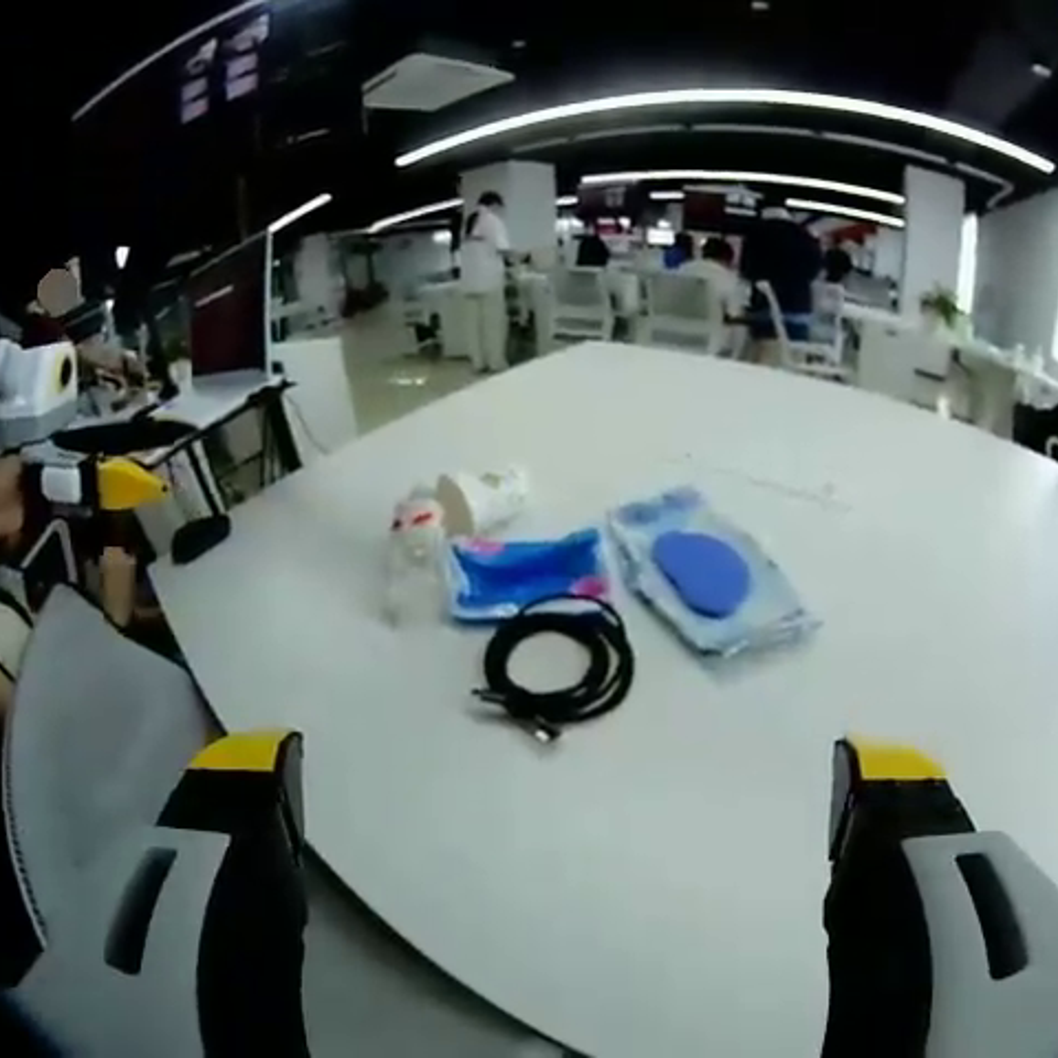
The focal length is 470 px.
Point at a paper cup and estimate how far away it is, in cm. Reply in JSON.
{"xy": [479, 505], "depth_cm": 44.0}
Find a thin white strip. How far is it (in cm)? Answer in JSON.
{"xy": [461, 142], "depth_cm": 366.0}
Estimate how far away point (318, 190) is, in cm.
380.6
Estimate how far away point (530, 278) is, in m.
3.314
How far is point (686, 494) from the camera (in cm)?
46.9
